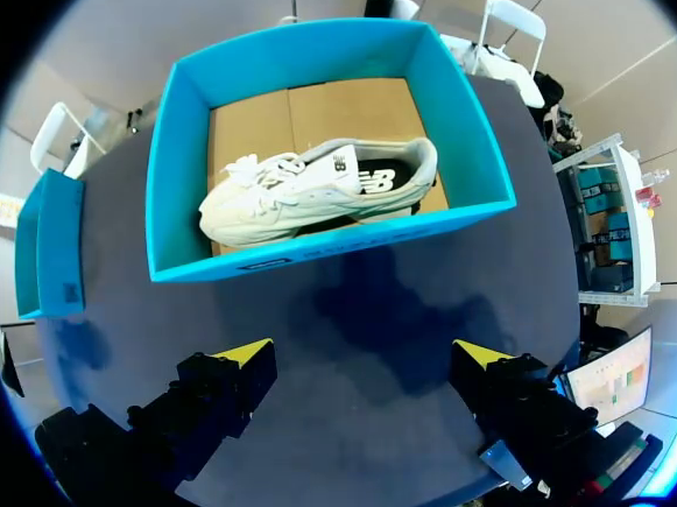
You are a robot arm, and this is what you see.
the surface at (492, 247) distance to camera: 34 centimetres.
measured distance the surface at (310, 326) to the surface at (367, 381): 12 centimetres.
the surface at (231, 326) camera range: 32 centimetres.
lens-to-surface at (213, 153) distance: 33 centimetres.
